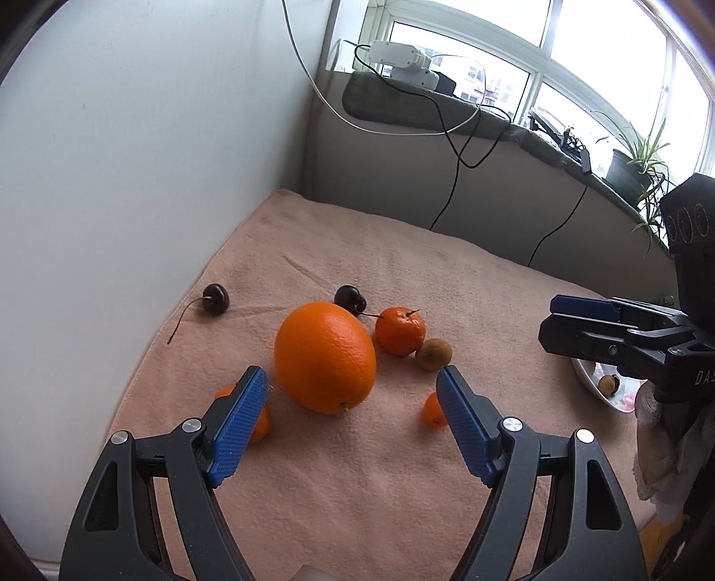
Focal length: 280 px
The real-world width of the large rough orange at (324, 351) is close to 6.0 cm.
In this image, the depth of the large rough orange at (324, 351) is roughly 14.6 cm.
